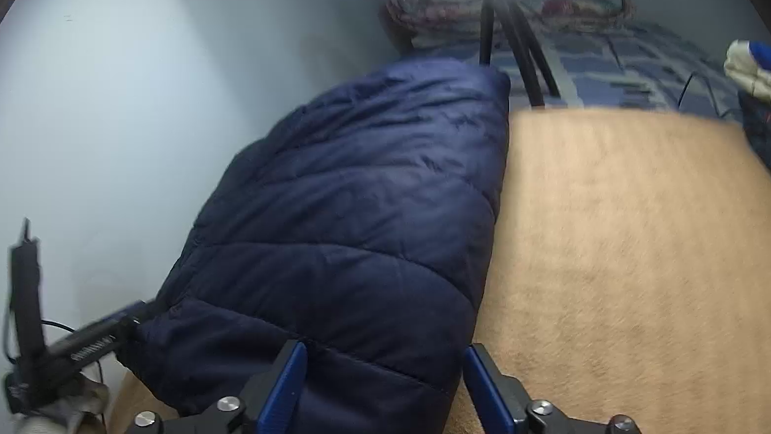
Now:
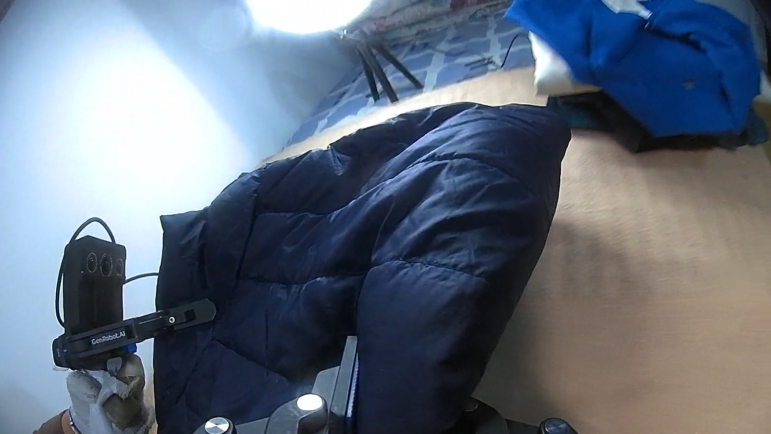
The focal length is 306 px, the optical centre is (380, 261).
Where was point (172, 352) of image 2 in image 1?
moved
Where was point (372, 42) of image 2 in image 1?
[493, 9]
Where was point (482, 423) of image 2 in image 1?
on the gripper
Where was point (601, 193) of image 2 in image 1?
out of view
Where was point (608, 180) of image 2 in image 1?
out of view
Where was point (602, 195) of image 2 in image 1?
out of view
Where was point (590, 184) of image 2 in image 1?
out of view
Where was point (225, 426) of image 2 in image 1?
on the gripper
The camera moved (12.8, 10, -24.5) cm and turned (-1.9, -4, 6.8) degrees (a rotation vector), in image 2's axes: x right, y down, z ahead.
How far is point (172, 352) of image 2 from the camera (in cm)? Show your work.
Match in image 1: it moved, so can't triangulate
Estimated depth ~ 23.4 cm
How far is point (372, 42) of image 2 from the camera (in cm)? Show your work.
Match in image 1: (493, 9)
Lens distortion: too large to triangulate
Estimated depth ~ 46.9 cm
